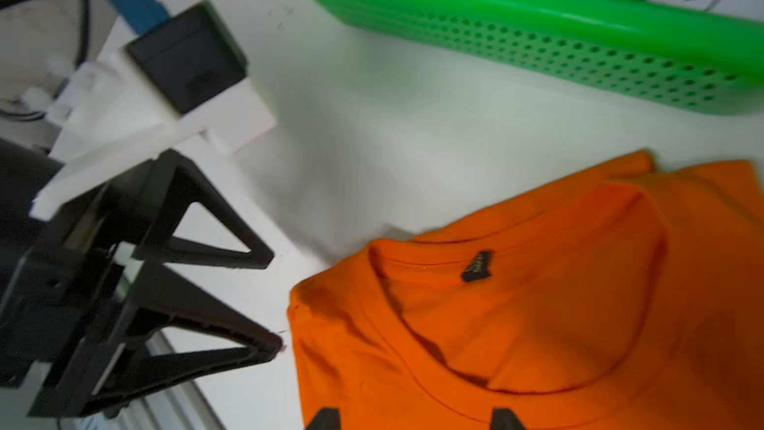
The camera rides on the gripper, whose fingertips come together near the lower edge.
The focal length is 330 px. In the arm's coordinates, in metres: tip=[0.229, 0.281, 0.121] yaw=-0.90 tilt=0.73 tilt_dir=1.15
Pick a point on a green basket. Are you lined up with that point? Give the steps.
Green basket: pixel (570, 17)
Spot straight below the gripper: (477, 365)
Error right in the image ≈ 0.052 m
Error up in the image ≈ 0.126 m
Image right, in the arm's axes = (cos(yaw), sin(yaw)) = (cos(-0.90), sin(-0.90)) = (0.622, -0.783)
Image up, in the arm's axes = (-sin(yaw), cos(yaw)) = (0.783, 0.622)
Move = error right × image right + error up × image up = 0.052 × (0.622, -0.783) + 0.126 × (0.783, 0.622) = (0.131, 0.038) m
New position = tip + move = (0.229, 0.281) + (0.131, 0.038) = (0.360, 0.319) m
Length of the move = √(0.131² + 0.038²) = 0.136 m
Lined up (within 0.02 m)? 0.136 ≥ 0.02, so no
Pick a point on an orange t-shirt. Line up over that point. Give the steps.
Orange t-shirt: pixel (622, 354)
Spot straight below the gripper: (477, 365)
Error right in the image ≈ 0.071 m
Error up in the image ≈ 0.011 m
Image right, in the arm's axes = (cos(yaw), sin(yaw)) = (cos(-0.90), sin(-0.90)) = (0.622, -0.783)
Image up, in the arm's axes = (-sin(yaw), cos(yaw)) = (0.783, 0.622)
Move = error right × image right + error up × image up = 0.071 × (0.622, -0.783) + 0.011 × (0.783, 0.622) = (0.053, -0.049) m
New position = tip + move = (0.229, 0.281) + (0.053, -0.049) = (0.282, 0.232) m
Length of the move = √(0.053² + (-0.049)²) = 0.072 m
Lined up already (within 0.02 m)? 0.072 ≥ 0.02, so no
